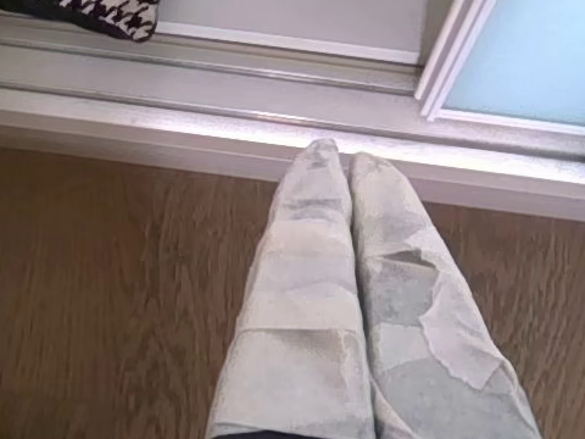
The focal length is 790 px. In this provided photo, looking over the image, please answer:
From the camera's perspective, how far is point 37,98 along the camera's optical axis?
0.669m

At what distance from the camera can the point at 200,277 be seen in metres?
0.701

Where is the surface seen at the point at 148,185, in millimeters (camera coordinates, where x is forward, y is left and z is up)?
(721, 132, 31)

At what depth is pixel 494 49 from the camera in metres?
0.554

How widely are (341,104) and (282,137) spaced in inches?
2.34

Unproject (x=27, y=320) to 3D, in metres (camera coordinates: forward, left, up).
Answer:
(0.685, 0.231, -0.088)

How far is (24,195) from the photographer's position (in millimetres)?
714

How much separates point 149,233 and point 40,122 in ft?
0.443

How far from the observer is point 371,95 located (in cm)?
68.3

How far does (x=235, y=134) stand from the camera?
66.9cm

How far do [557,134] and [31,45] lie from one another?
0.457 m

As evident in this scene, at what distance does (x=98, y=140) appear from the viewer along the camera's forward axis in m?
0.702

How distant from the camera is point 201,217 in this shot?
71.6 cm

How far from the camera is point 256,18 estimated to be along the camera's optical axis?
686 millimetres

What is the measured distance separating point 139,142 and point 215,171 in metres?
0.077

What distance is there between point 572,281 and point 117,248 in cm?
41.1

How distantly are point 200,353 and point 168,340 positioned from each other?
30mm

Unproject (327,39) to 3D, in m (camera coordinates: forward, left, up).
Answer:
(0.685, -0.030, 0.156)
